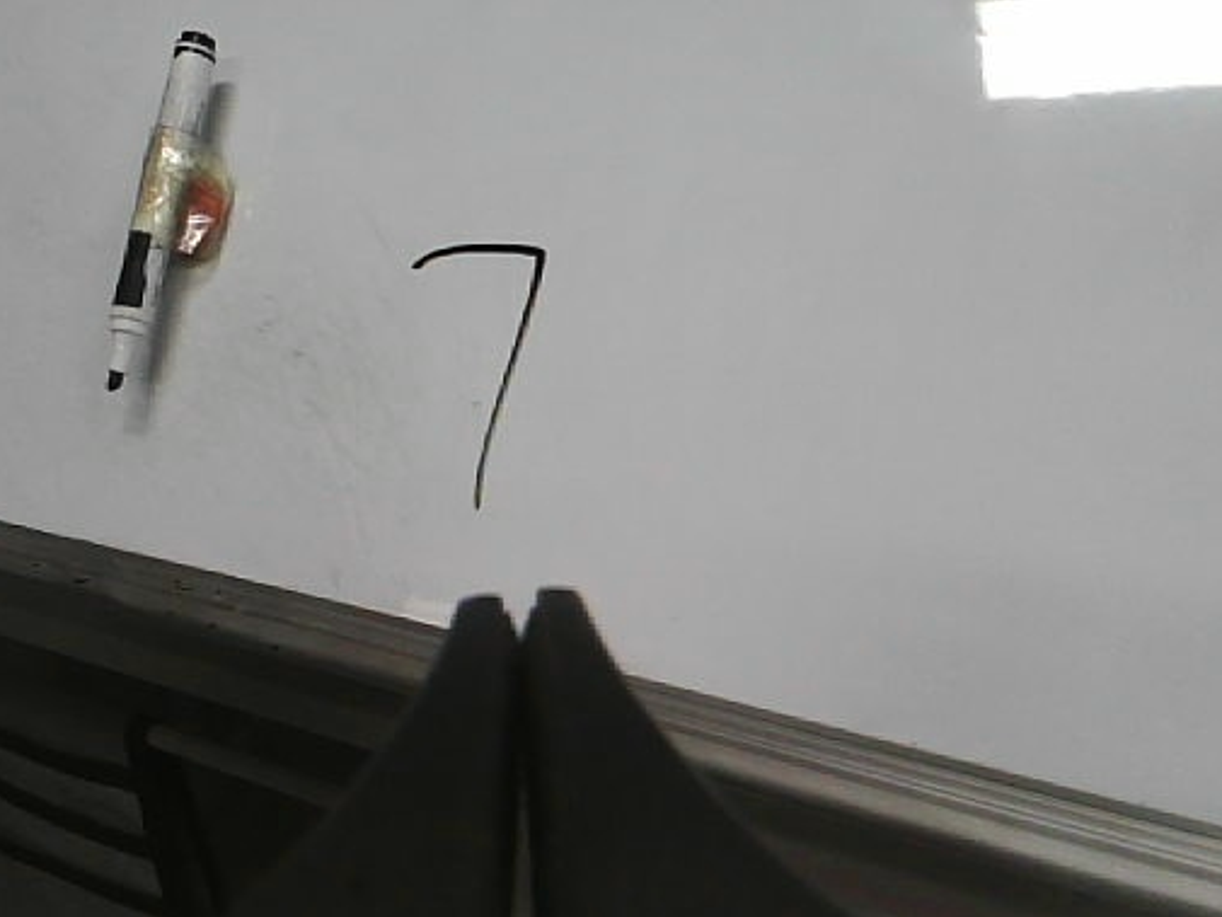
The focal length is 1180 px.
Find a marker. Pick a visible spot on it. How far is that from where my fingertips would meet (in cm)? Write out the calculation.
Where the fingertips would meet: pixel (527, 681), depth ≈ 11.7 cm
Marker: pixel (153, 228), depth ≈ 42.7 cm
Forward = object depth − fingertip depth = 42.7 − 11.7 = 31.0 cm
Right of the fingertips ≈ -13.2 cm
Down from the fingertips ≈ -7.9 cm
Straight-line distance = √(forward² + right² + down²) = √(31.0² + (-13.2)² + (-7.9)²) = 34.6 cm
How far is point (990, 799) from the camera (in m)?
0.272
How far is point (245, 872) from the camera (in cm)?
55.2
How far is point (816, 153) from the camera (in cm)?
33.5
